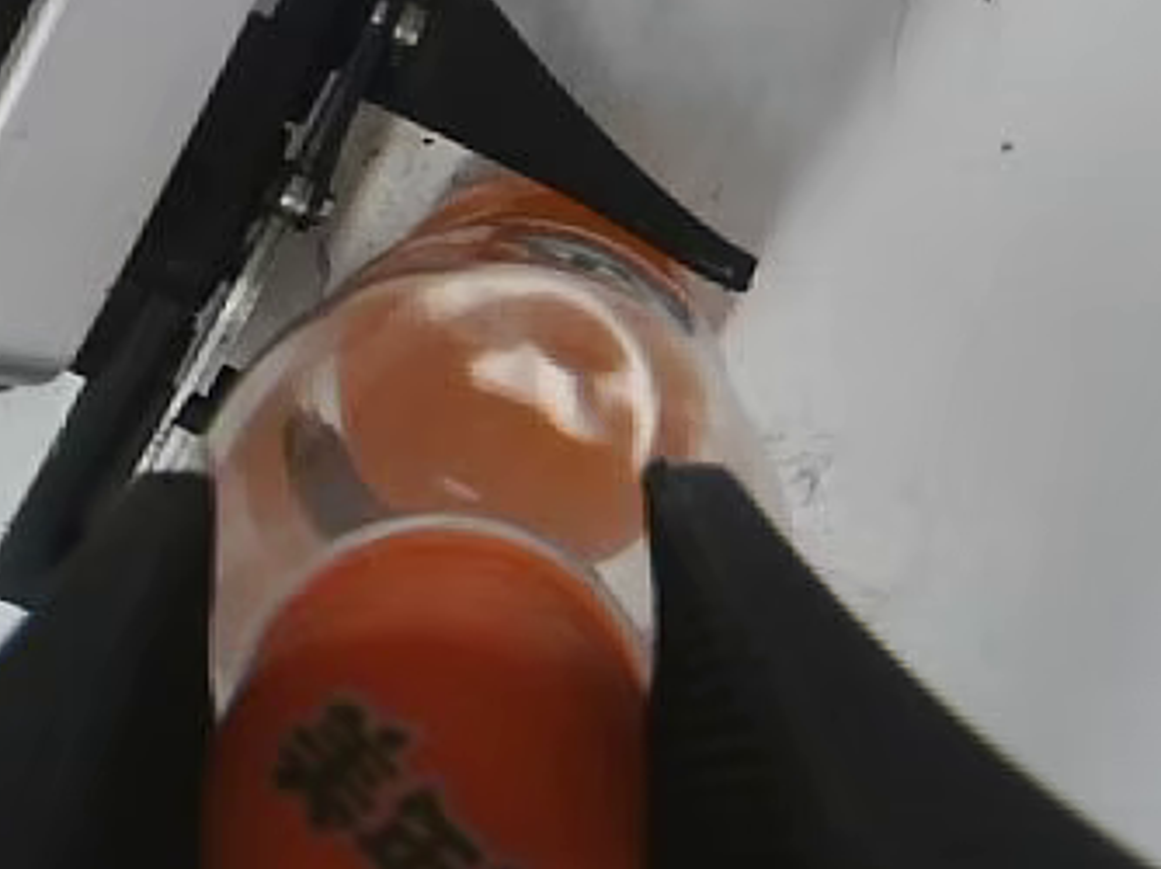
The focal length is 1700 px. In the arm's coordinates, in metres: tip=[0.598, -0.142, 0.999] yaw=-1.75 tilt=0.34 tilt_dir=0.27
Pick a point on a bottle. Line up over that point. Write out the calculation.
Bottle: at (432, 585)
Going straight down, the gripper lands at: (437, 608)
Offset right in the picture ~ 0.001 m
Offset up in the picture ~ 0.005 m
Picture right, in the arm's axes = (cos(yaw), sin(yaw)) = (cos(-1.75), sin(-1.75)) = (-0.178, -0.984)
Picture up, in the arm's axes = (-sin(yaw), cos(yaw)) = (0.984, -0.178)
Move = offset right * picture right + offset up * picture up = 0.001 * (-0.178, -0.984) + 0.005 * (0.984, -0.178) = (0.005, -0.002) m
Target = tip + move = (0.598, -0.142) + (0.005, -0.002) = (0.603, -0.144) m
Length of the move = sqrt(0.005**2 + (-0.002)**2) = 0.005 m
Already lined up (within 0.02 m)? 0.005 < 0.02, so yes
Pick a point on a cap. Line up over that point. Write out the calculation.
Cap: at (425, 787)
Going straight down, the gripper lands at: (437, 608)
Offset right in the picture ~ 0.001 m
Offset up in the picture ~ -0.007 m
Picture right, in the arm's axes = (cos(yaw), sin(yaw)) = (cos(-1.75), sin(-1.75)) = (-0.178, -0.984)
Picture up, in the arm's axes = (-sin(yaw), cos(yaw)) = (0.984, -0.178)
Move = offset right * picture right + offset up * picture up = 0.001 * (-0.178, -0.984) + (-0.007) * (0.984, -0.178) = (-0.007, 0.000) m
Target = tip + move = (0.598, -0.142) + (-0.007, 0.000) = (0.591, -0.142) m
Length of the move = sqrt((-0.007)**2 + 0.000**2) = 0.007 m
Already lined up (within 0.02 m)? 0.007 < 0.02, so yes
